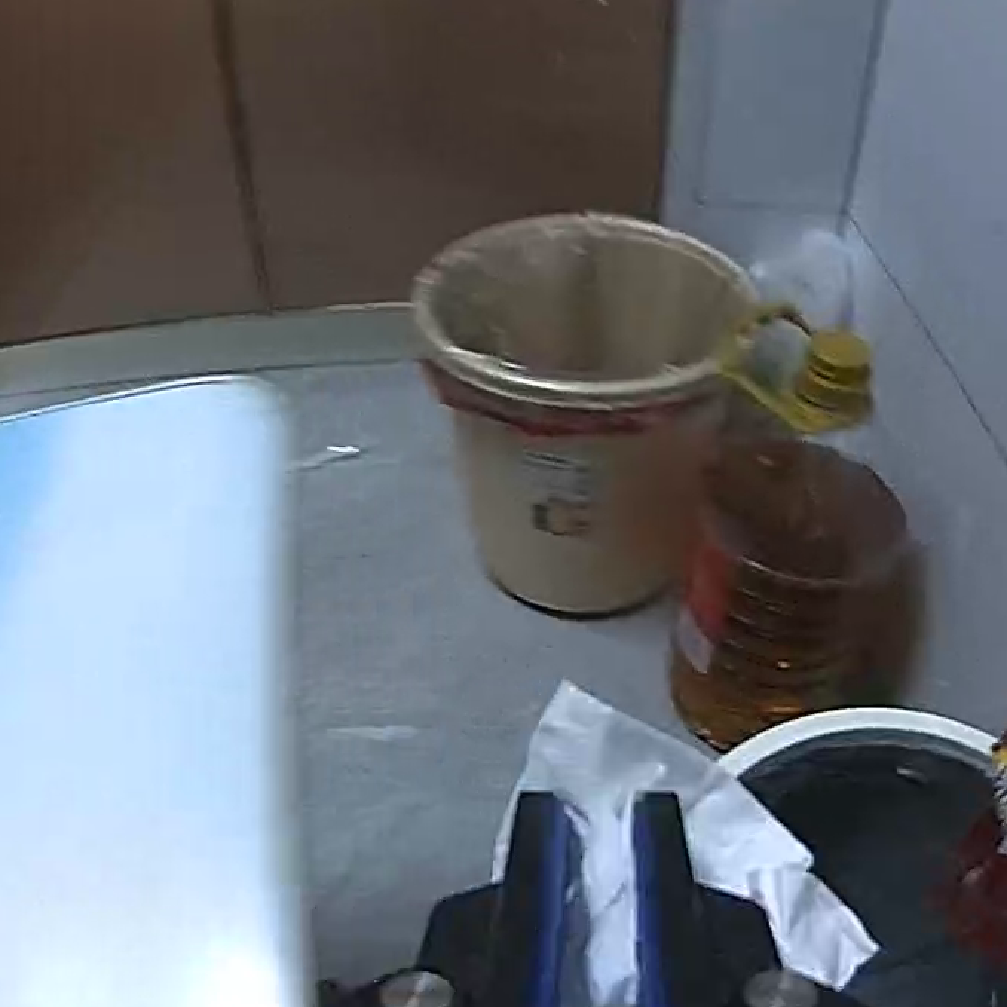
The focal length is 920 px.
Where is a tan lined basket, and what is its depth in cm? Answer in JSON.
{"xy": [584, 412], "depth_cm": 61.7}
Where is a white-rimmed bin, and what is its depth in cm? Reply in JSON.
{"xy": [851, 731], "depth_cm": 44.7}
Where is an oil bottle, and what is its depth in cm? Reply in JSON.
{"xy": [792, 590], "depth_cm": 59.1}
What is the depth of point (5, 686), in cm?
21.4
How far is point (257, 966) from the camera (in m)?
0.172
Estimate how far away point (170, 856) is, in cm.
18.7
